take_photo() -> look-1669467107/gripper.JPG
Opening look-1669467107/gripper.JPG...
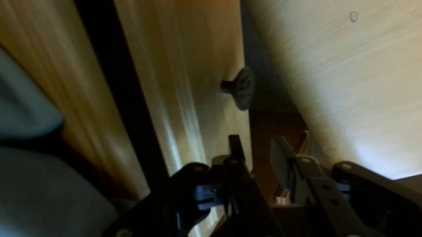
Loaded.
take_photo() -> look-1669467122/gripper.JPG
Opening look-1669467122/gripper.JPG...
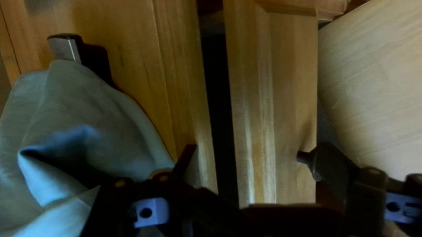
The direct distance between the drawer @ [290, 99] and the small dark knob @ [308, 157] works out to 4.9cm.
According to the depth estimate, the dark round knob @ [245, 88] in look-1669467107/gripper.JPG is 17.1cm from the camera.
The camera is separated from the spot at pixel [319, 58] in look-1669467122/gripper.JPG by 40.8cm.
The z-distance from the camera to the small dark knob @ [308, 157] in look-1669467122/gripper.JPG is 19.0cm.
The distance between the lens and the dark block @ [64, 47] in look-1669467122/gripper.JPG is 17.1cm.
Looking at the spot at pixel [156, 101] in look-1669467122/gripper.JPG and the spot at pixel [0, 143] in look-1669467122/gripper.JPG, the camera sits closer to the spot at pixel [156, 101] in look-1669467122/gripper.JPG.
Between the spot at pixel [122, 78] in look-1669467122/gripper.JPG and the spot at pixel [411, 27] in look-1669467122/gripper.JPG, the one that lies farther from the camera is the spot at pixel [411, 27] in look-1669467122/gripper.JPG.
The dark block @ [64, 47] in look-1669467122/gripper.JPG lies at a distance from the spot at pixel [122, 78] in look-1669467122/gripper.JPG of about 4.3cm.
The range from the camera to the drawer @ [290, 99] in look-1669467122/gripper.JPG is 18.1cm.
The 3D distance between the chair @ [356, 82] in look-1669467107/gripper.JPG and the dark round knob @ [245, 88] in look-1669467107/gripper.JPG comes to 27.6cm.
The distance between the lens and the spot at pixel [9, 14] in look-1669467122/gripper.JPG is 39.3cm.
